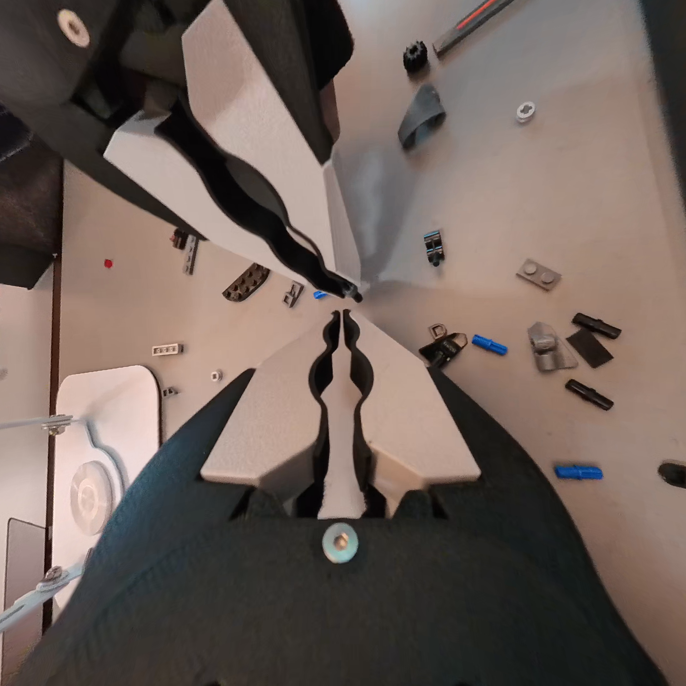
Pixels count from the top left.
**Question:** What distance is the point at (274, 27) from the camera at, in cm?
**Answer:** Roughly 6.5 centimeters from the viewpoint.

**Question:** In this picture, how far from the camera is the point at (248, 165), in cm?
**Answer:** Close to 9.2 centimeters.

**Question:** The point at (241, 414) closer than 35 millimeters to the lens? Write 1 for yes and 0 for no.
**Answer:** 0

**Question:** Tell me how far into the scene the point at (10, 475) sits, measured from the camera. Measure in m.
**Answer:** Maybe 0.352 meters.

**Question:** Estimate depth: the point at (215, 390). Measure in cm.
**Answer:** 21.7 centimeters.

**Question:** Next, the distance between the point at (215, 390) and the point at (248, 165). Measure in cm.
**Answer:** 17.0 centimeters

